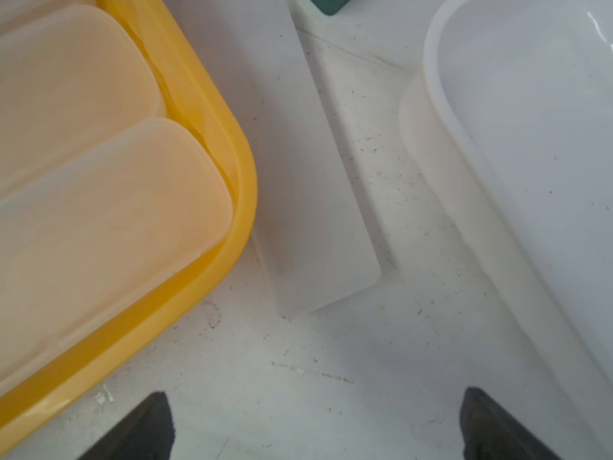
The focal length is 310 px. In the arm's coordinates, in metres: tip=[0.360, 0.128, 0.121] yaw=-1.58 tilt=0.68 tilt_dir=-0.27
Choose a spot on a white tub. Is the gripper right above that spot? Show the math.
White tub: at (594, 152)
Going straight down, the gripper lands at: (278, 350)
Offset right in the image ≈ 0.254 m
Offset up in the image ≈ 0.140 m
Image right, in the arm's axes = (cos(yaw), sin(yaw)) = (cos(-1.58), sin(-1.58)) = (-0.009, -1.000)
Image up, in the arm's axes = (-sin(yaw), cos(yaw)) = (1.000, -0.009)
Move = offset right · image right + offset up · image up = 0.254 · (-0.009, -1.000) + 0.140 · (1.000, -0.009) = (0.138, -0.255) m
Goal = tip + move = (0.360, 0.128) + (0.138, -0.255) = (0.498, -0.127) m
Distance to move = √(0.138² + (-0.255)²) = 0.290 m
Lined up (within 0.02 m)? 0.290 ≥ 0.02, so no
